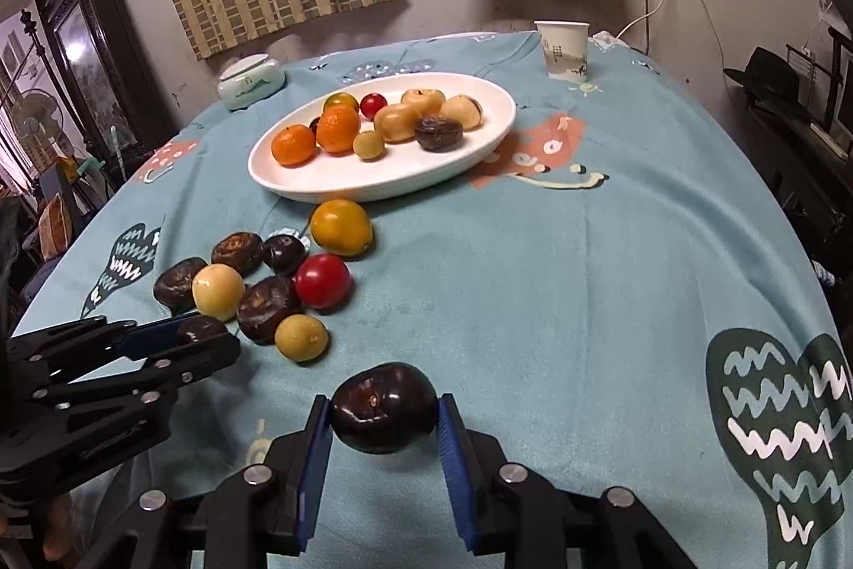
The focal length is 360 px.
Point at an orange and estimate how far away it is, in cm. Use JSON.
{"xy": [294, 143], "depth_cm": 30.8}
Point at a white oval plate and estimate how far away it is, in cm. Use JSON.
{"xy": [330, 170], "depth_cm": 30.8}
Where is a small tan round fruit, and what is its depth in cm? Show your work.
Location: (301, 339)
Edges: (276, 330), (326, 346)
Size in pixels = sqrt((326 - 276)**2 + (346 - 330)**2) = 52 px
Real size ~ 2.8 cm
Depth = focal length * real size / size in pixels = 360 * 2.8 / 52 = 19.4 cm
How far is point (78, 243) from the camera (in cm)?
43.3
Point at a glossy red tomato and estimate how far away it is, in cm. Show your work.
Location: (324, 280)
Edges: (297, 294), (348, 269)
Size in pixels = sqrt((348 - 297)**2 + (294 - 269)**2) = 57 px
Real size ~ 3.2 cm
Depth = focal length * real size / size in pixels = 360 * 3.2 / 57 = 20.2 cm
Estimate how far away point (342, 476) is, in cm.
14.8
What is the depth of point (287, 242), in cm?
23.7
